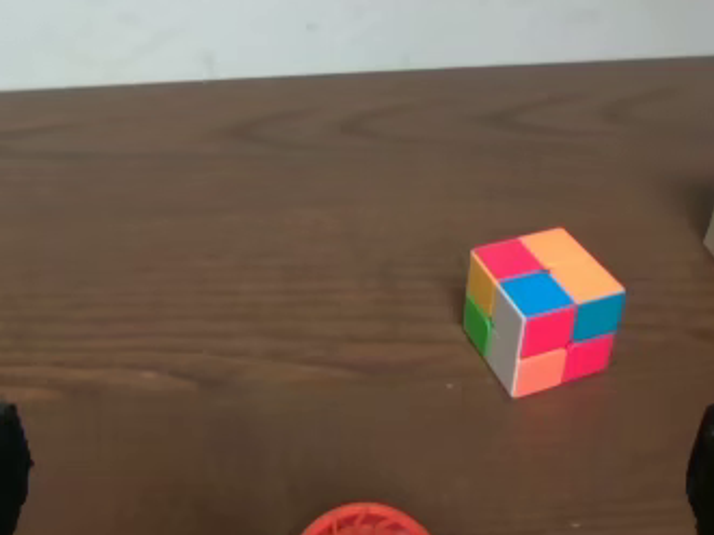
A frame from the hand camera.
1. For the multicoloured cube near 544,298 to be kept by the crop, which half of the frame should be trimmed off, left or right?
Left
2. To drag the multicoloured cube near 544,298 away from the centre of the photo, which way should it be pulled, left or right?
Right
